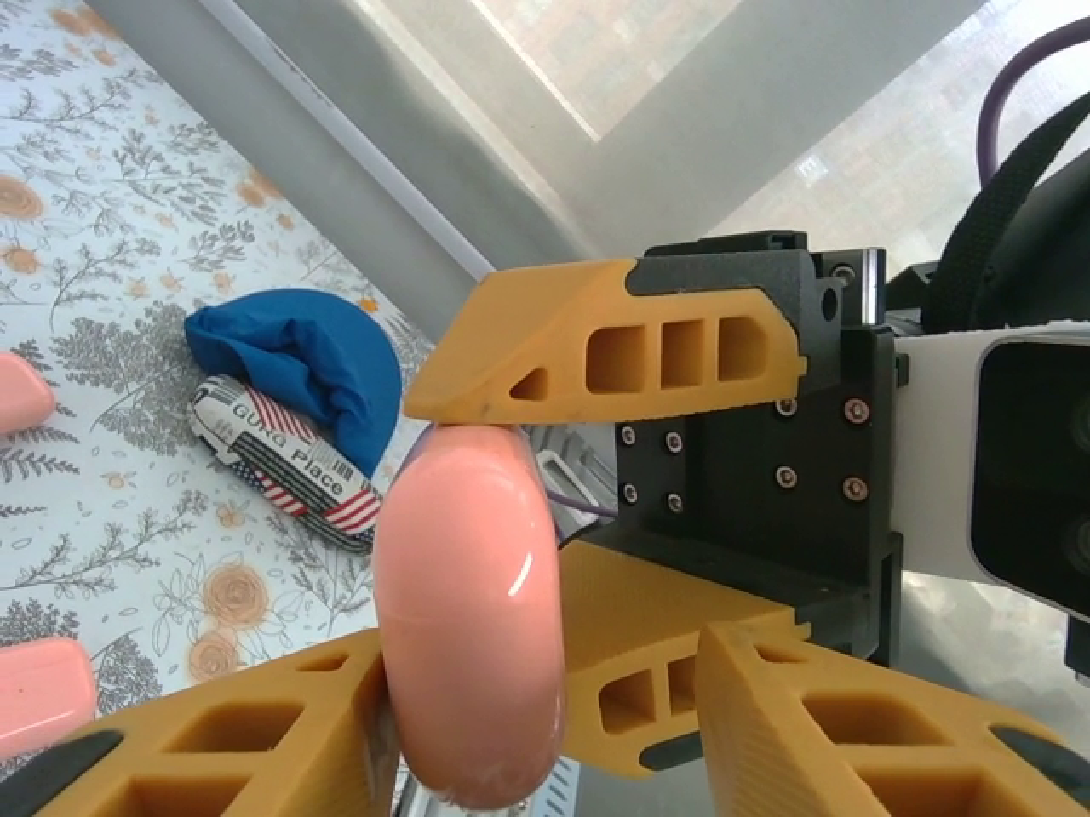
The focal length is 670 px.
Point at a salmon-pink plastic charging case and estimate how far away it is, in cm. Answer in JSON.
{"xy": [28, 400], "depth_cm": 34.7}
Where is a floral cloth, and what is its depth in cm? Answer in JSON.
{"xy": [142, 552], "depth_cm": 36.5}
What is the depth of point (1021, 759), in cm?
6.2
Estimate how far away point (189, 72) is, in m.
0.74
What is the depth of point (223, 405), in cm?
42.3
